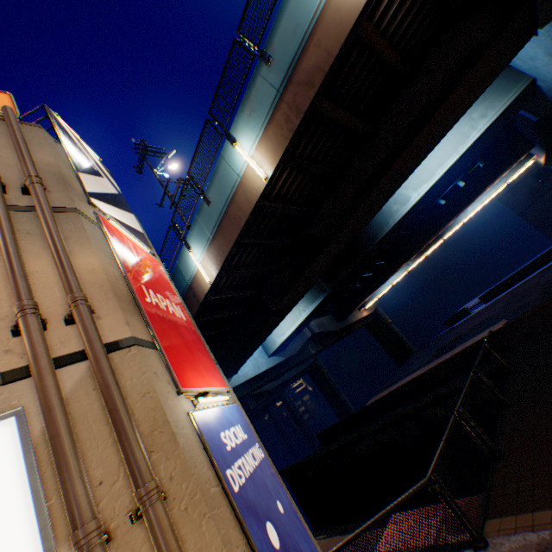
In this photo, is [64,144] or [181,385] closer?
[181,385]

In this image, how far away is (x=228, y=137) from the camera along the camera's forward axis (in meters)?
9.50

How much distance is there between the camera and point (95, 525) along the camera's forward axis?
2463 mm

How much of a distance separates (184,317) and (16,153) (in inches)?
187

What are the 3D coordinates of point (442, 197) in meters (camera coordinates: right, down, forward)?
(13.50, -6.38, 22.33)

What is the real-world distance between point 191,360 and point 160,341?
1.05m

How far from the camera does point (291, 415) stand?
6172 cm

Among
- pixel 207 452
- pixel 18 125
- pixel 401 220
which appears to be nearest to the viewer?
pixel 207 452

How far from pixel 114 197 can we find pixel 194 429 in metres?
7.23

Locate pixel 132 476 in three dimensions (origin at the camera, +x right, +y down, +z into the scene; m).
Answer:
(-1.49, 2.08, 2.87)

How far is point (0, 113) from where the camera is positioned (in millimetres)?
5816

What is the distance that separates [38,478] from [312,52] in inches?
369

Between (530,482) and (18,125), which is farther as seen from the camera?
(18,125)

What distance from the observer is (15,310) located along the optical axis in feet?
11.0

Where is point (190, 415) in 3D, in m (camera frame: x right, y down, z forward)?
(-1.31, 2.12, 4.20)

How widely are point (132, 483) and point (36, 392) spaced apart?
1.52 m

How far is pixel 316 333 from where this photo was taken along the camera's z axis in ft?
92.9

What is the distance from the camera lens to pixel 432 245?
28484 mm

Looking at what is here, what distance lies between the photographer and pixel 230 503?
3721 mm

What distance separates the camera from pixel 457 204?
72.4ft

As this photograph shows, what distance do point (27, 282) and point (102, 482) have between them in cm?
261

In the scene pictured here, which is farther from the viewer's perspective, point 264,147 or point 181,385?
point 264,147

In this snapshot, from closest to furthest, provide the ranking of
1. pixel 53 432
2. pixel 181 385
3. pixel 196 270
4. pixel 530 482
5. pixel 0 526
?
pixel 0 526 < pixel 53 432 < pixel 181 385 < pixel 530 482 < pixel 196 270
